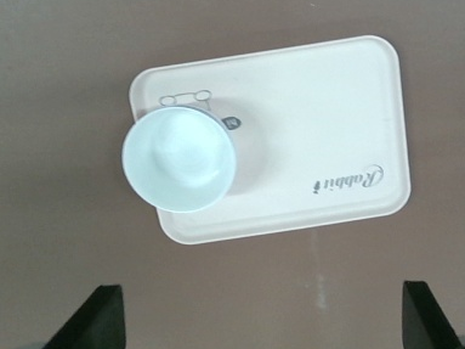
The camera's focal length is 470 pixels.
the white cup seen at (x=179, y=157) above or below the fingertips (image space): above
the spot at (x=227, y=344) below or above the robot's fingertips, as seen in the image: below
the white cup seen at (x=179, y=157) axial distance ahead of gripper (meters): 0.37
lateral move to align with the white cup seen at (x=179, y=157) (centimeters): 12 left
